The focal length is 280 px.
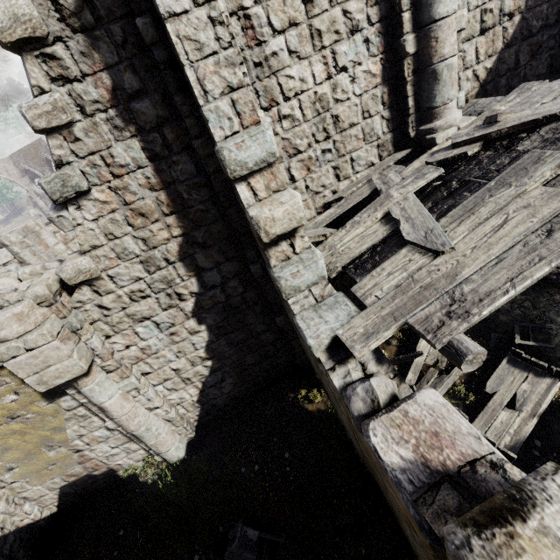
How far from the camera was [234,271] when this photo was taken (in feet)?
21.5

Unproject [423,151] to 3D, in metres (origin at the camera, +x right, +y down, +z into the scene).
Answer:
(2.98, -2.67, 5.84)

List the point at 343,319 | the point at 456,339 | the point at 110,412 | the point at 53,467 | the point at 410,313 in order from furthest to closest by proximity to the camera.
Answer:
1. the point at 53,467
2. the point at 110,412
3. the point at 343,319
4. the point at 410,313
5. the point at 456,339

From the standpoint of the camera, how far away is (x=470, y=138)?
4840 mm

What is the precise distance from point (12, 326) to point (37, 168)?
3945 centimetres

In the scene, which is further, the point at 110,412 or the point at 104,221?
the point at 110,412

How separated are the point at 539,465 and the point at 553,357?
2.35 m

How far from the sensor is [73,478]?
8.01 meters

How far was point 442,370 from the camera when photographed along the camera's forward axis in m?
6.78

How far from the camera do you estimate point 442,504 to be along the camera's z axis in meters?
1.95

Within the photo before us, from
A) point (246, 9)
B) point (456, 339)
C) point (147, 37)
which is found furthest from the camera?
point (246, 9)

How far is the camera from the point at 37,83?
420cm

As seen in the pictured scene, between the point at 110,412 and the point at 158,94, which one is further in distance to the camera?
the point at 110,412

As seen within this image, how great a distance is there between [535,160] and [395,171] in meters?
2.32

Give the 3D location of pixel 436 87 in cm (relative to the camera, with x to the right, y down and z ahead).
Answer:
(302, -371, 541)

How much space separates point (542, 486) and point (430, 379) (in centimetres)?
556

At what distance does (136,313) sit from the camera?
20.6 ft

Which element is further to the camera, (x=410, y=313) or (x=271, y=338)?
(x=271, y=338)

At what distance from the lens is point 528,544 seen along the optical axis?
138 cm

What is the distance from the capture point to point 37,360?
17.2 ft

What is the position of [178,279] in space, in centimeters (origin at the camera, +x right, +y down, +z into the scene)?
(-224, -1, 621)

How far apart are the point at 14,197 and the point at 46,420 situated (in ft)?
251

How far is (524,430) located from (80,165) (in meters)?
9.32
